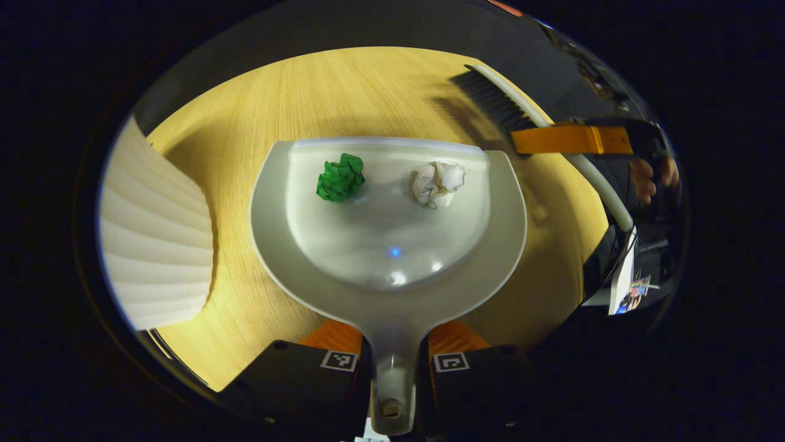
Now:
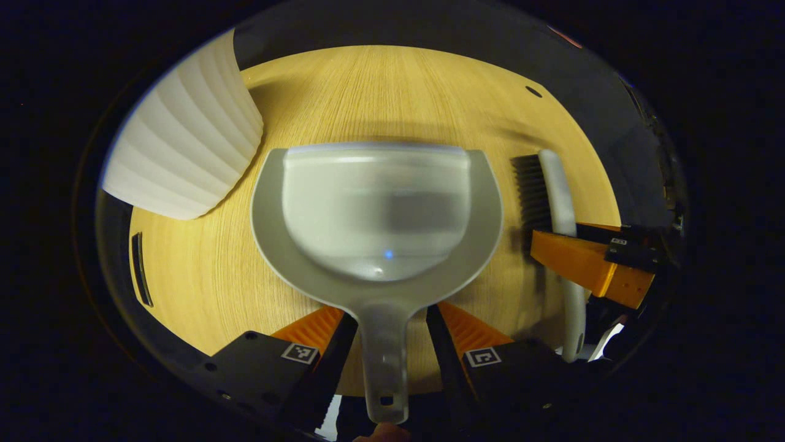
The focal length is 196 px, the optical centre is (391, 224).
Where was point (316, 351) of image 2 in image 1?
on the gripper
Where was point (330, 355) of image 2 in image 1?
on the gripper
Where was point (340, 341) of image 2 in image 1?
on the gripper
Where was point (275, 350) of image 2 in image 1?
on the gripper
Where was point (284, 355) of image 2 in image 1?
on the gripper
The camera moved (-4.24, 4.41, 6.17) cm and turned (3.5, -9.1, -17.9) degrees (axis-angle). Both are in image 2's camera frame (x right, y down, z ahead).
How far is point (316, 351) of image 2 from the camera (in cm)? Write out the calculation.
Match in image 1: it moves with the camera, so can't triangulate
Depth by eye ~ 6.9 cm
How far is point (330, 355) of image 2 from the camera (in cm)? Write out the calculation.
Match in image 1: it moves with the camera, so can't triangulate
Depth by eye ~ 7.2 cm
